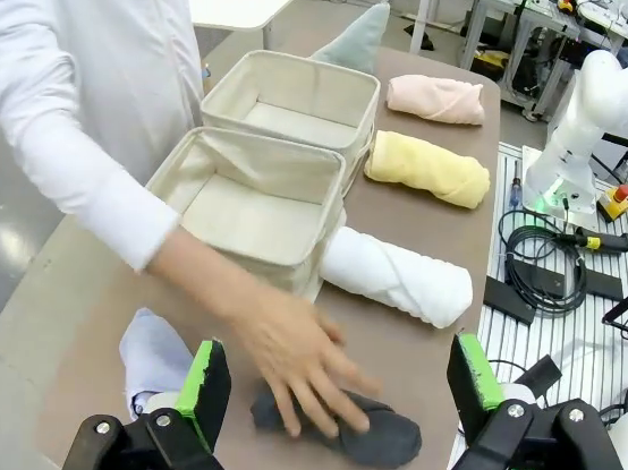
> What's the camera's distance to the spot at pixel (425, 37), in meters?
2.720
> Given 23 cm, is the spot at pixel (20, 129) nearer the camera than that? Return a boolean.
False
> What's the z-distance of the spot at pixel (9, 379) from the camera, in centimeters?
129.5
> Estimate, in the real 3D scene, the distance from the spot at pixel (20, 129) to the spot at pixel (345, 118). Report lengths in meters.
0.620
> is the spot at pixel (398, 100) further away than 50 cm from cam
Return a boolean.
True
